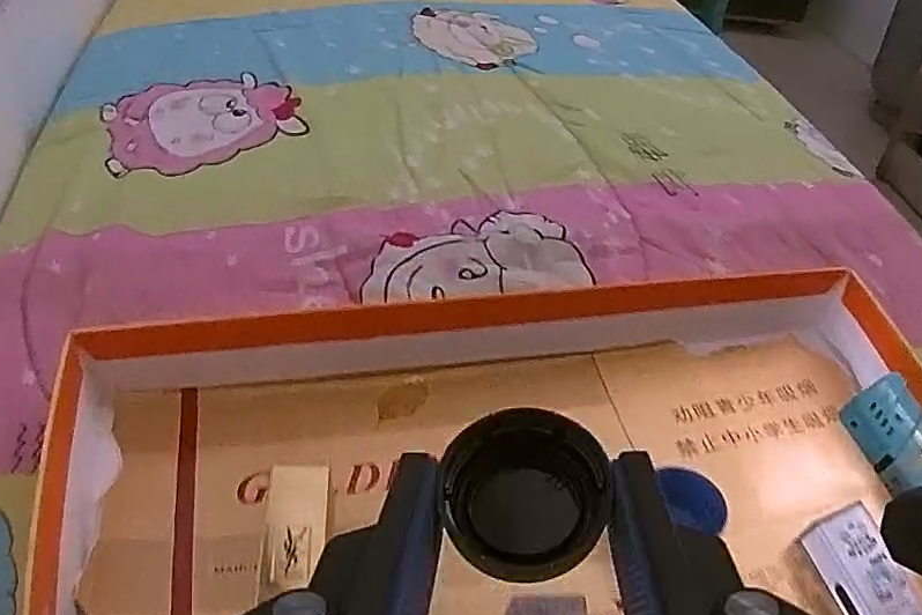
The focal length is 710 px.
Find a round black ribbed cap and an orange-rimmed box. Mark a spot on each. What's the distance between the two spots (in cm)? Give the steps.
Round black ribbed cap: at (526, 501), depth ≈ 12.2 cm
Orange-rimmed box: at (426, 317), depth ≈ 23.3 cm
Gap in the image plane ≈ 4.3 cm
Depth gap = 23.3 − 12.2 = 11.1 cm
Distance = √(gap in the image plane² + depth gap²) = √(4.3² + 11.1²) = 11.9 cm
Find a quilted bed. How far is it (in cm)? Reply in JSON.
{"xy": [422, 131], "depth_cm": 36.8}
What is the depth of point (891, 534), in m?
0.136
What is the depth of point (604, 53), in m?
0.481
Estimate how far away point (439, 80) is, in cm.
41.4
